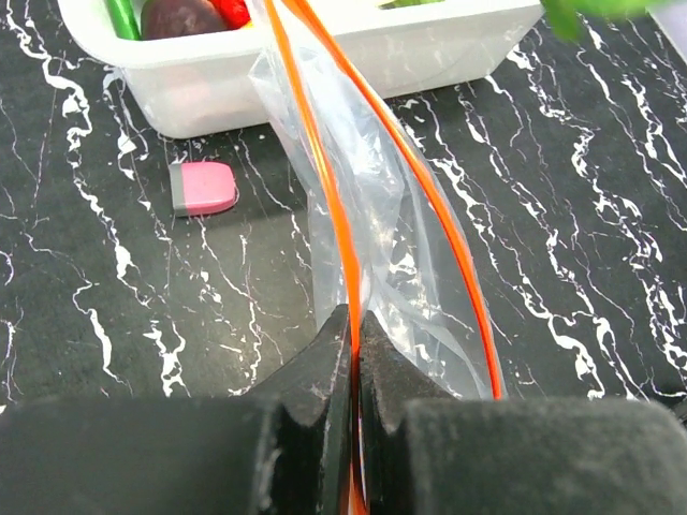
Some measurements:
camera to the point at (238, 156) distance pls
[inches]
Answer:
Estimated at 17 inches.
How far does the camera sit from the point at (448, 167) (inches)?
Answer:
Somewhere near 19 inches.
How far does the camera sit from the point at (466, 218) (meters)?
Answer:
I'd say 0.46 meters.
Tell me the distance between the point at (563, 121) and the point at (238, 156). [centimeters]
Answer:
Best guess: 37 centimeters.
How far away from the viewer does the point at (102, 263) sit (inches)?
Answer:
About 15 inches from the camera.
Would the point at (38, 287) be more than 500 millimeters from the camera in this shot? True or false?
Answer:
false
